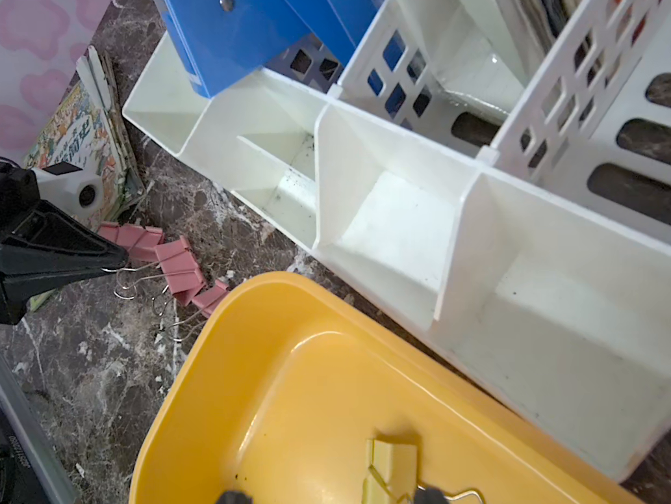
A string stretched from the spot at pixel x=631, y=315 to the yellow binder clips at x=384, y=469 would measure 5.2 inches.
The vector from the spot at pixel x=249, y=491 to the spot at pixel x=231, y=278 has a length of 5.4 inches.
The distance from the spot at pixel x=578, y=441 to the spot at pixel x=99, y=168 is 18.3 inches.
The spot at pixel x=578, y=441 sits 7.5 inches from the camera.
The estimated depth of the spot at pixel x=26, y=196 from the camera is 11.6 inches.
